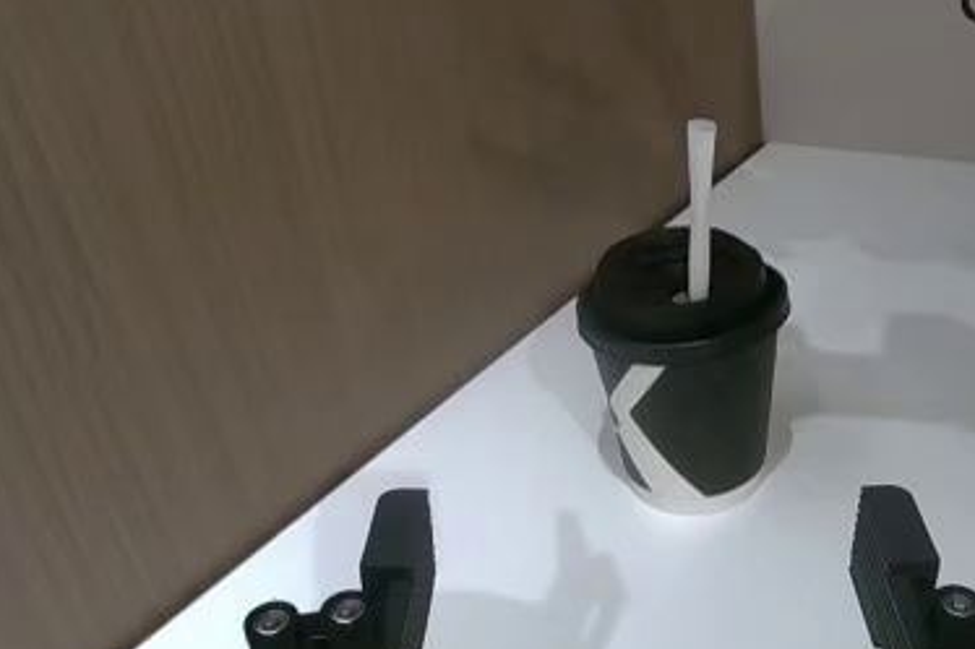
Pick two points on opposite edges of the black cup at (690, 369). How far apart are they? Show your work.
Real size ≈ 7.7 cm
Opposite edges: (595, 354), (773, 382)
Apparent size = √((773 − 595)² + (382 − 354)²) = 180 px
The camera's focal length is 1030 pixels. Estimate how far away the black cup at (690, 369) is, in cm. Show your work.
Depth = focal length × real size / apparent size = 1030 × 7.7 / 180 = 44.1 cm
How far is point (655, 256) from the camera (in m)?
0.444
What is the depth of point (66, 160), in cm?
37.0
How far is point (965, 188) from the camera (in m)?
0.749
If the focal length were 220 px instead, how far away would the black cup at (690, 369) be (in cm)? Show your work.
Depth = focal length × real size / apparent size = 220 × 7.7 / 180 = 9.4 cm
